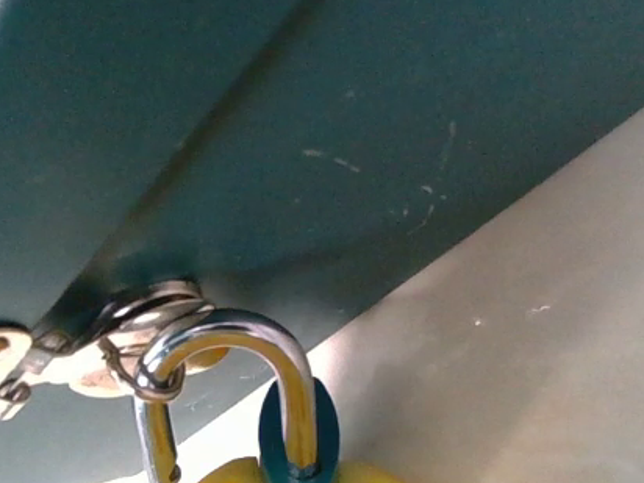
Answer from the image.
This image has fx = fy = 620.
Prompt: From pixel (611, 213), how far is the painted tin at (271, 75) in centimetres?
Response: 5.3 cm

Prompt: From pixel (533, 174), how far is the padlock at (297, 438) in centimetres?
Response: 4.7 cm

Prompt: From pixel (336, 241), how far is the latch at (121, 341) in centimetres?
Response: 2.9 cm

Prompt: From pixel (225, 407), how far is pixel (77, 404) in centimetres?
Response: 3.8 cm

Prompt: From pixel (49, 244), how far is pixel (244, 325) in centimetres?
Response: 2.5 cm

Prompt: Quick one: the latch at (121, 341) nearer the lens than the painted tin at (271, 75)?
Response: no

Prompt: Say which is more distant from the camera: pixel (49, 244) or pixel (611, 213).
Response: pixel (611, 213)

